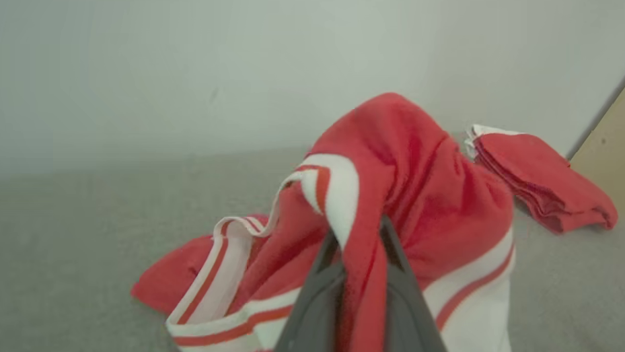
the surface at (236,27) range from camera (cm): 41
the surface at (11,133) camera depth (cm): 37
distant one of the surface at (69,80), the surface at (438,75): surface at (438,75)
